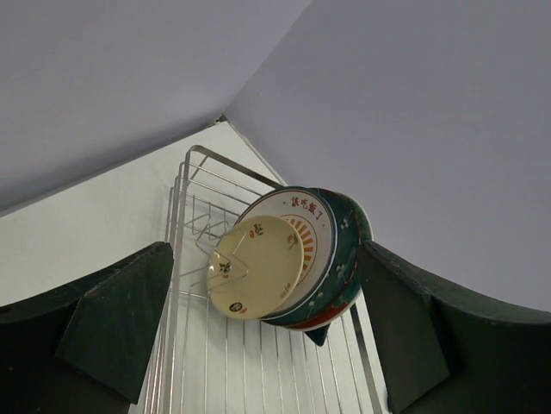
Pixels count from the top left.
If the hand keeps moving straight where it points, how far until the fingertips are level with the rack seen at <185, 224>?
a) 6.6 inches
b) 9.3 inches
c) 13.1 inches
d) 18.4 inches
b

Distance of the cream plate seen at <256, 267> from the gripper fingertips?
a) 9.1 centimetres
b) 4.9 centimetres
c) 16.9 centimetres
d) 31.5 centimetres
d

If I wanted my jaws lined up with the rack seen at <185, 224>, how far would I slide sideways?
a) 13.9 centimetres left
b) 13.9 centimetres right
a

